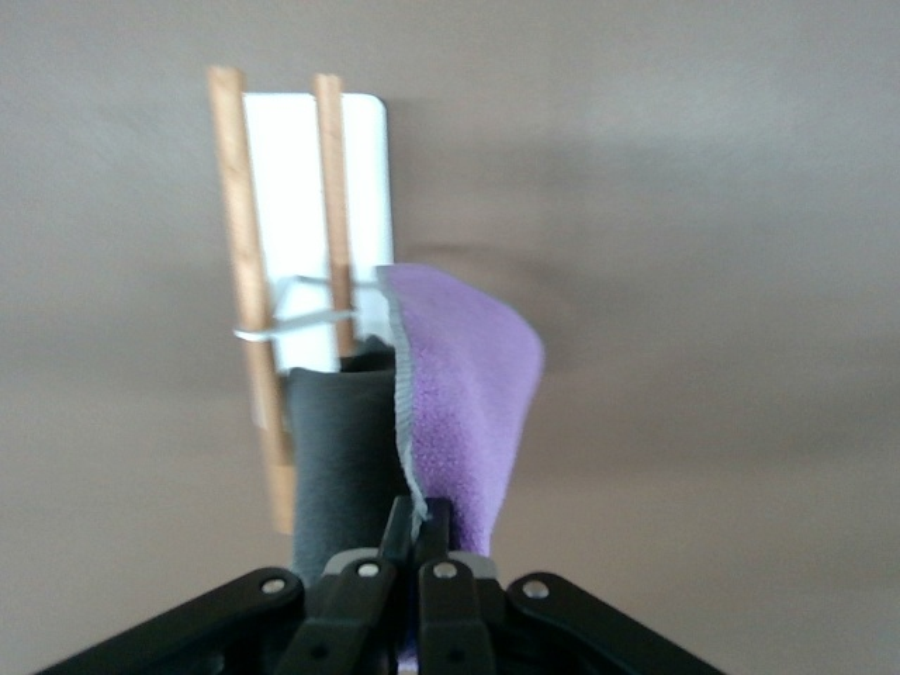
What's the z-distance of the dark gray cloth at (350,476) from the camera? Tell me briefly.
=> Roughly 8.7 in.
